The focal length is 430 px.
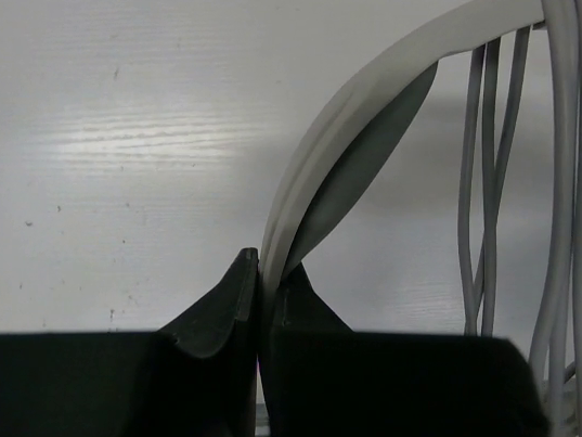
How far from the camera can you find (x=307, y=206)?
0.107m

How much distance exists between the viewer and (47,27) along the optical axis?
301 mm

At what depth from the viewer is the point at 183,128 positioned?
1.052ft

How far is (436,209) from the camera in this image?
13.71 inches

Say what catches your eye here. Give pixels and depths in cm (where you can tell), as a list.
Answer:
- thin grey cable (569, 113)
- headband (376, 80): 10.4 cm

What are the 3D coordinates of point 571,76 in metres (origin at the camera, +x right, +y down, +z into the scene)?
(0.069, -0.035, 0.103)

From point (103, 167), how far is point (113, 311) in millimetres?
114

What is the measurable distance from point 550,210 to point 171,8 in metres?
0.344

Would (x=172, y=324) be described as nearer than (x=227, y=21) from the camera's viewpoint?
Yes

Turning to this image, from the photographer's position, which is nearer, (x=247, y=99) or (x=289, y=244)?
(x=289, y=244)

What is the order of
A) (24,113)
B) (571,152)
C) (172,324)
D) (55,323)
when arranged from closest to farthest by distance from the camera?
(172,324), (571,152), (24,113), (55,323)

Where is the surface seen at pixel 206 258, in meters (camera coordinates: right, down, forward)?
(-0.067, 0.032, 0.337)

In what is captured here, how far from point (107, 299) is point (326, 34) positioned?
0.875 ft

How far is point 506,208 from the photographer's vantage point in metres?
0.354

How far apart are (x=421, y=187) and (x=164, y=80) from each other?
0.216 meters

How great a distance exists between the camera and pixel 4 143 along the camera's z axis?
310mm

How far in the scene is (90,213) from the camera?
0.323m

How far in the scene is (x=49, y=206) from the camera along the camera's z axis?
320 mm
